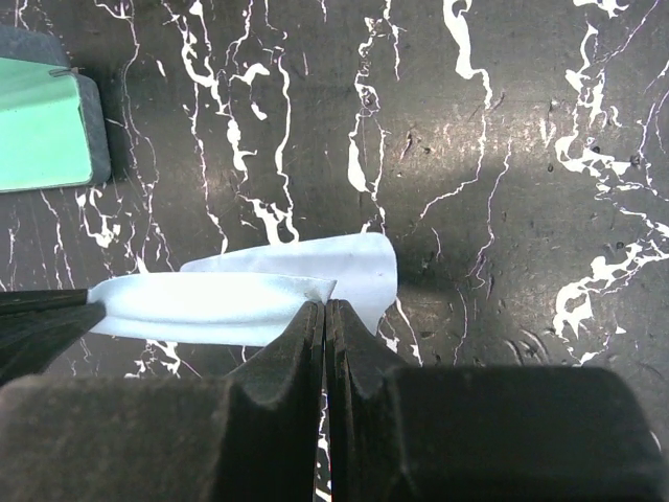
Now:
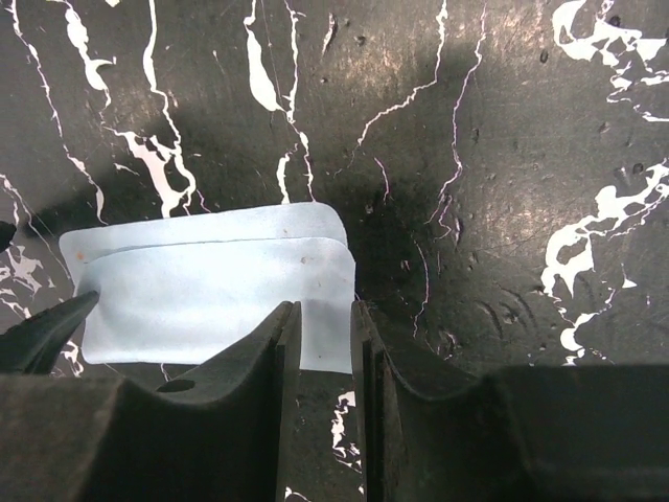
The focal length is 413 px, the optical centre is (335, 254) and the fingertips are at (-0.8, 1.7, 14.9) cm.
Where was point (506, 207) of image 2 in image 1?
[526, 267]
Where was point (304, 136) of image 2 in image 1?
[382, 210]
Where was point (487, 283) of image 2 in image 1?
[512, 325]
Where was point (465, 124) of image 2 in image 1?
[497, 209]
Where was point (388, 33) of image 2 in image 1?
[445, 148]
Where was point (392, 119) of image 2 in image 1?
[445, 202]
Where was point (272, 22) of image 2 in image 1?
[368, 136]
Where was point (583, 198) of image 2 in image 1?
[582, 264]
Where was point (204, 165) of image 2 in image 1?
[307, 225]
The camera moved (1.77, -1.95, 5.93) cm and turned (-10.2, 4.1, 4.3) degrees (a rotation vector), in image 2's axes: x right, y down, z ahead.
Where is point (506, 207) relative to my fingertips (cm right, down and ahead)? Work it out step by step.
In image 1: (526, 267)
Lens distortion: small
Without the rotation = (526, 267) rotated by (10.2, -4.1, -4.3) degrees = (491, 181)
Parallax in y = 181 - 207 = -26 px
Pixels from centre = 181 - 254 = -73 px
Depth = (focal length · move down - pixels from centre · move ahead) / parallax = (413 · (-1.95) - (-73) · 5.93) / (-26) = (-805.35 - (-432.89)) / (-26) = -372.46 / (-26) = 14.3 cm
Right of the camera = (x - centre x) · depth / focal length = (506 - 335) · 14.3 / 413 = 5.9 cm
Down from the camera = (y - centre y) · depth / focal length = (207 - 254) · 14.3 / 413 = -1.6 cm
Offset = (right, down, depth) - fingertips = (5.9, -1.6, 14.3) - (-0.8, 1.7, 14.9) = (6.7, -3.3, -0.6) cm
Is that point where the fingertips would close? no
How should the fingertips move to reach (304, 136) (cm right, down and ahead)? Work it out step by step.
In image 1: (382, 210)
Lens distortion: small
Without the rotation = (382, 210) rotated by (10.2, -4.1, -4.3) degrees = (347, 131)
Parallax in x = 347 - 304 = 43 px
Pixels from centre = 347 - 335 = 12 px
Depth = (focal length · move right - pixels from centre · move ahead) / parallax = (413 · 1.77 - 12 · 5.93) / 43 = (731.01 - 71.16) / 43 = 659.85 / 43 = 15.3 cm
Right of the camera = (x - centre x) · depth / focal length = (304 - 335) · 15.3 / 413 = -1.1 cm
Down from the camera = (y - centre y) · depth / focal length = (136 - 254) · 15.3 / 413 = -4.4 cm
Offset = (right, down, depth) - fingertips = (-1.1, -4.4, 15.3) - (-0.8, 1.7, 14.9) = (-0.3, -6.1, 0.4) cm
Is that point where the fingertips would close? no
